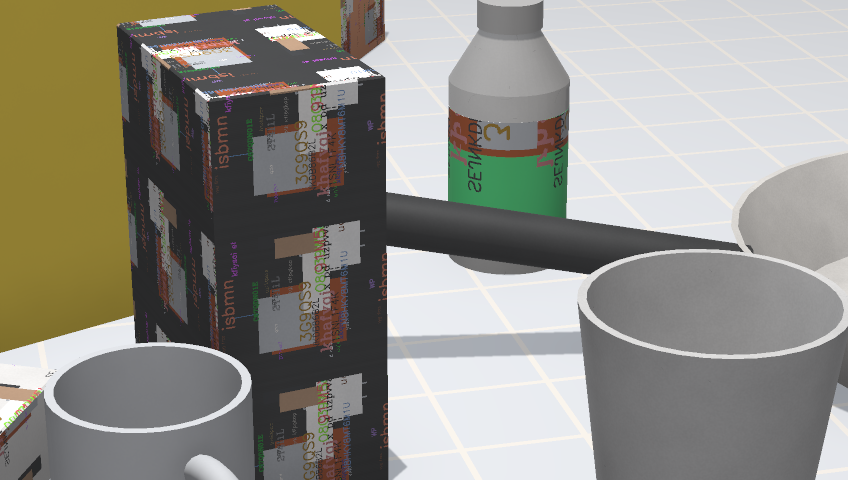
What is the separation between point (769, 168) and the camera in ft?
3.48

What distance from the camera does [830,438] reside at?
776mm

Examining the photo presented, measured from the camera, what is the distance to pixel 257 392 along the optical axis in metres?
0.71

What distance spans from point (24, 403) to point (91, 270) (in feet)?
0.50

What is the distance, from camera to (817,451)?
0.64m

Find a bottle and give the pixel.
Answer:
(508, 121)

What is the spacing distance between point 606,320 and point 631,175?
39.3cm

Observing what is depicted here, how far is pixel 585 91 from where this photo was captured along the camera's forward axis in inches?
46.67

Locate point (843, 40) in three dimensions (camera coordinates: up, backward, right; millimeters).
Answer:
(128, -1284, 268)

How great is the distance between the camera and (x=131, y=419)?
0.67 metres

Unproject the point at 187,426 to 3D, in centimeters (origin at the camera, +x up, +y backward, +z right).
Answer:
(-5.7, -61.1, -7.2)

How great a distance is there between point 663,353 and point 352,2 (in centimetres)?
65.1

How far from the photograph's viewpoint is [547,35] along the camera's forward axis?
1.29 m

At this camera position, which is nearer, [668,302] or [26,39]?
[668,302]

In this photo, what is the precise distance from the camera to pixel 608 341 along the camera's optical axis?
2.030 feet

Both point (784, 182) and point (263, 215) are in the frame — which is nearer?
point (263, 215)

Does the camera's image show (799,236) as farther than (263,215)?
Yes

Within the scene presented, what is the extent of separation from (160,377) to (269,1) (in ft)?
0.85
